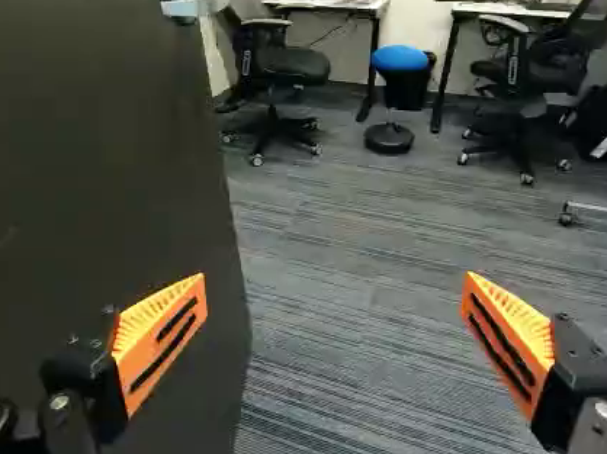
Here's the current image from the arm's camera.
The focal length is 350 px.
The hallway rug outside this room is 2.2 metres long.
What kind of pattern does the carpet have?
Thin streaky stripes
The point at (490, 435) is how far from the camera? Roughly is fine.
0.9m
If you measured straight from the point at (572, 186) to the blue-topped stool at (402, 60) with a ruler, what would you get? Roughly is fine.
1.2m
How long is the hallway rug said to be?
2.2 metres
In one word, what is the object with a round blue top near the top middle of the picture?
Stool
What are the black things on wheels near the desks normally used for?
They are normally used for sitting on while working at a desk.
